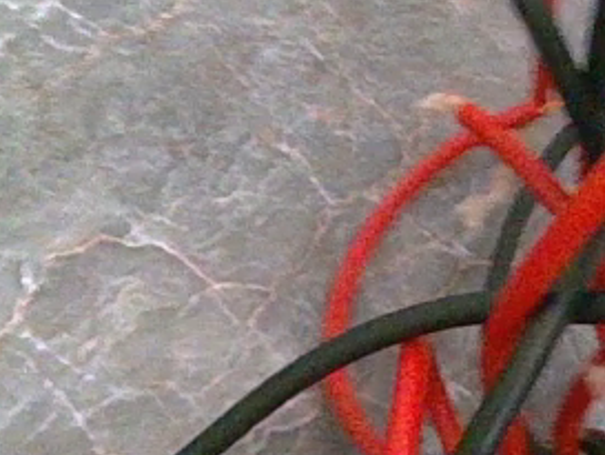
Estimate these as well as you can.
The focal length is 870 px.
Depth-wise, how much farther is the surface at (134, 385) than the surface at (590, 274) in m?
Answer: ~0.045 metres.
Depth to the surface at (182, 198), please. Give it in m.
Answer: ~0.130 metres.
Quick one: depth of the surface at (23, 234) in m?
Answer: ~0.122 metres.
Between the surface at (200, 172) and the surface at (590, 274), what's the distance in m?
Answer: ~0.072 metres.
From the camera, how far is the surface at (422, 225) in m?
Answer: ~0.138 metres.
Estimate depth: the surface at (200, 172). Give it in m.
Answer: ~0.132 metres.
